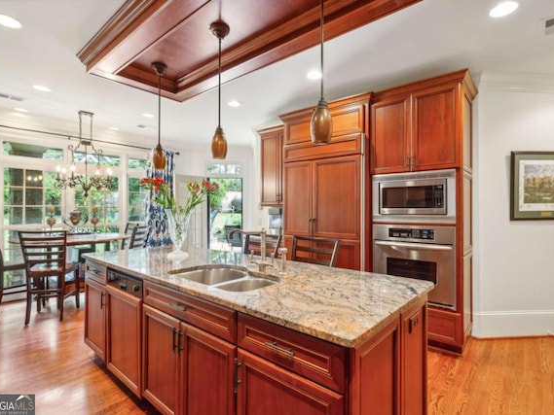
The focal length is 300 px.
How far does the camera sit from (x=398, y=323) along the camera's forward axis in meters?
1.32

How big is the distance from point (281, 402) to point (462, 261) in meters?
2.19

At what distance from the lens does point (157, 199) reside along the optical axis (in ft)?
7.70

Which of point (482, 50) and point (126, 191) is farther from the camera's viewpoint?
point (126, 191)

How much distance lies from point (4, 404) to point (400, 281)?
2794 millimetres

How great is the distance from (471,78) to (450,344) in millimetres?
2539

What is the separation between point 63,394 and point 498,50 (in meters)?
4.30

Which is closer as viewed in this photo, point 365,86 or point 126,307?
point 126,307

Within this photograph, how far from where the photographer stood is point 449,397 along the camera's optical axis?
82.2 inches

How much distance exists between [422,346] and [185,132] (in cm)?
487

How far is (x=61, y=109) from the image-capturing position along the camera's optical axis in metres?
4.06

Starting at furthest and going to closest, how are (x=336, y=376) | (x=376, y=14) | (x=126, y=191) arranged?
1. (x=126, y=191)
2. (x=376, y=14)
3. (x=336, y=376)

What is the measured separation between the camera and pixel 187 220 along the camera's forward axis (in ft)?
8.10

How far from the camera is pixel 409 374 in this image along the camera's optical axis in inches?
56.2

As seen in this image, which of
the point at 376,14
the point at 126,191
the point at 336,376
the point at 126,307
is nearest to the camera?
the point at 336,376

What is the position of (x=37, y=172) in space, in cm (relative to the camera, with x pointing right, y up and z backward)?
(-354, 52, -452)

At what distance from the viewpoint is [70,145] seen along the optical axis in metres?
4.79

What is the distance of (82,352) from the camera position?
2804mm

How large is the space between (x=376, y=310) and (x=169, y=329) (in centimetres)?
119

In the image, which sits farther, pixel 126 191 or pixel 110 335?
pixel 126 191

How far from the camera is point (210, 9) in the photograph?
185 centimetres

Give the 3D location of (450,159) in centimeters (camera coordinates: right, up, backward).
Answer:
(153, 42, -261)

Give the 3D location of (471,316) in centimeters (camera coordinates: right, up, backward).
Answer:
(199, -111, -300)
